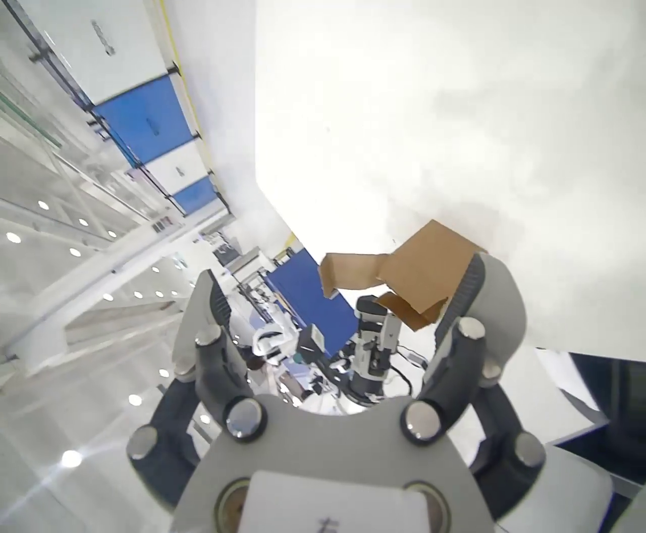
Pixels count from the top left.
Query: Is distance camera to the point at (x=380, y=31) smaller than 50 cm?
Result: Yes.
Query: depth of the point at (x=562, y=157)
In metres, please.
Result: Close to 0.175 m.
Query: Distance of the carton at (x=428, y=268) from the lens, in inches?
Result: Estimated at 11.2 in.
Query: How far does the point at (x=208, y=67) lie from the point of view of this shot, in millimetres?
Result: About 2291 mm.
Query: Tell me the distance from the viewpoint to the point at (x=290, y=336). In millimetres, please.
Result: I'd say 2216 mm.
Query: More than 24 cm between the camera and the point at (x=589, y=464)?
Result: Yes.
